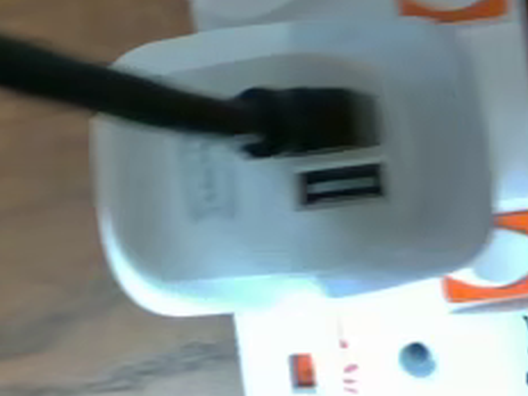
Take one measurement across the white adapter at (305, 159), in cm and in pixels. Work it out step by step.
Real span ≈ 6.6 cm
Opposite edges: (98, 189), (483, 134)
Apparent span = sqrt((483 - 98)^2 + (189 - 134)^2) = 389 px
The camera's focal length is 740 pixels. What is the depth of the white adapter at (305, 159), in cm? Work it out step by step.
Depth = focal length * real span / apparent span = 740 * 6.6 / 389 = 12.6 cm
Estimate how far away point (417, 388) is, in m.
0.146
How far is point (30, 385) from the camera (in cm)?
20.2
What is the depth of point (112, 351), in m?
0.194
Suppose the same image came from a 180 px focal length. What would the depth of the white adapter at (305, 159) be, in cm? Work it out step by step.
Depth = focal length * real span / apparent span = 180 * 6.6 / 389 = 3.1 cm
